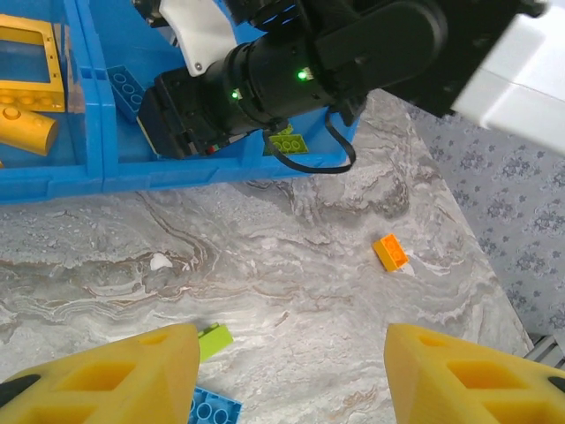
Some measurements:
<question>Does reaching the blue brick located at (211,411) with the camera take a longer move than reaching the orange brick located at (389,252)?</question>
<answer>no</answer>
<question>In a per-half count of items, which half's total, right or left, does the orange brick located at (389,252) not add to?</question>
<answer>left</answer>
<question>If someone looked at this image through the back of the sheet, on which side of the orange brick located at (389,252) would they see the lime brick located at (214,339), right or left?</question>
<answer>right</answer>
